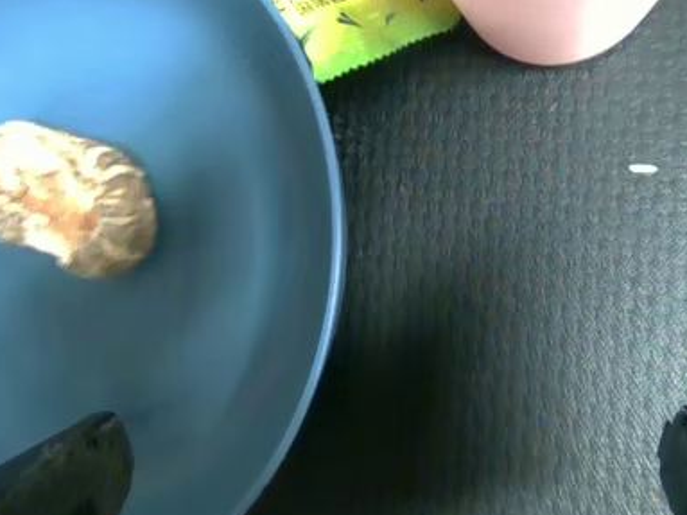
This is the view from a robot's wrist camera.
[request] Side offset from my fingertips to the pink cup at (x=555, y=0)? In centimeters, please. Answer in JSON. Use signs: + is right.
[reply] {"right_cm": 3.1}
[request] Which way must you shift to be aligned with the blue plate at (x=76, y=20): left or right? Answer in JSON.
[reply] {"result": "left"}
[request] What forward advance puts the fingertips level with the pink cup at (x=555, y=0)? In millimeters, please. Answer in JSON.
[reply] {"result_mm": 50}
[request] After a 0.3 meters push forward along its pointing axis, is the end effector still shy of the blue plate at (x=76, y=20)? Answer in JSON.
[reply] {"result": false}
